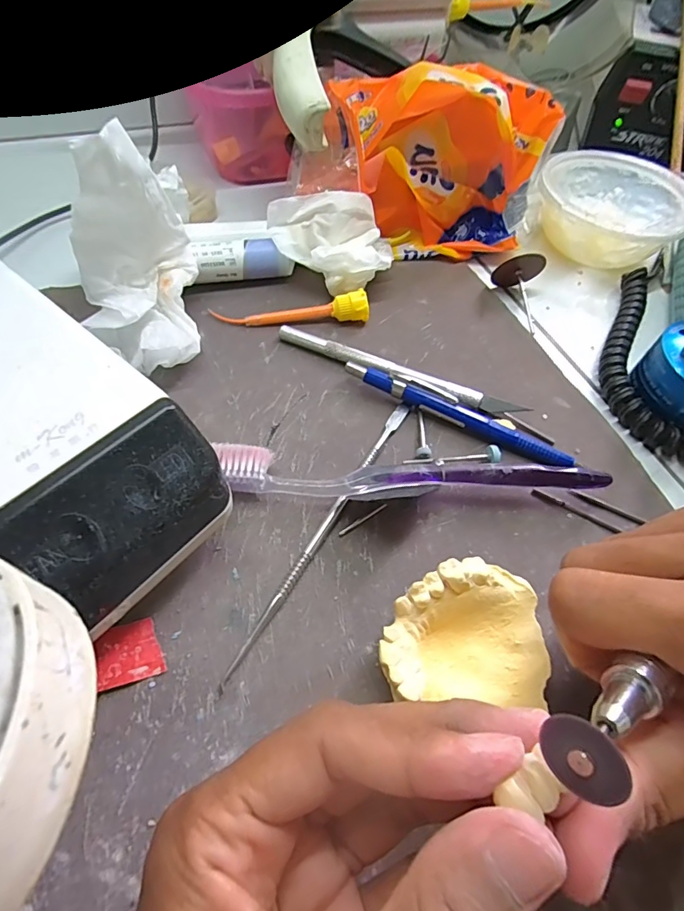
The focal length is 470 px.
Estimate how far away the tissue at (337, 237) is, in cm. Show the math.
Opposite edges: (275, 243), (389, 244)
Physical size across the line of sight: about 6.9 cm
Apparent size = sqrt((389 - 275)^2 + (244 - 243)^2) = 114 px
Distance = focal length * physical size / apparent size = 470 * 6.9 / 114 = 28.4 cm
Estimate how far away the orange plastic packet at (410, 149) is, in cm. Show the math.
Opposite edges: (325, 85), (535, 171)
Physical size across the line of sight: about 14.2 cm
Apparent size = sqrt((535 - 325)^2 + (171 - 85)^2) = 227 px
Distance = focal length * physical size / apparent size = 470 * 14.2 / 227 = 29.4 cm
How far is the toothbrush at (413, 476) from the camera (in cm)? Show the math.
Opposite edges: (218, 464), (610, 483)
Physical size across the line of sight: about 17.8 cm
Apparent size = sqrt((610 - 218)^2 + (483 - 464)^2) = 392 px
Distance = focal length * physical size / apparent size = 470 * 17.8 / 392 = 21.3 cm
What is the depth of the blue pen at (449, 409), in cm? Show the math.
Opposite edges: (351, 368), (573, 466)
Physical size across the line of sight: about 12.3 cm
Apparent size = sqrt((573 - 351)^2 + (466 - 368)^2) = 243 px
Distance = focal length * physical size / apparent size = 470 * 12.3 / 243 = 23.8 cm
